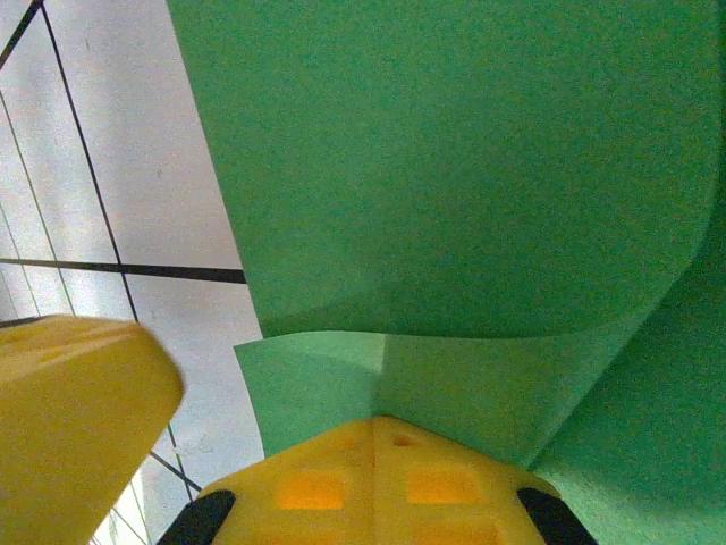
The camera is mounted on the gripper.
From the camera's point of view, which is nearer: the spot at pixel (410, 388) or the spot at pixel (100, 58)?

The spot at pixel (410, 388).

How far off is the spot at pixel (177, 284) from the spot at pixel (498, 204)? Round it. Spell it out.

Five inches.

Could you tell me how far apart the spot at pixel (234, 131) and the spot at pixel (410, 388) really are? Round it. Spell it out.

Three inches.

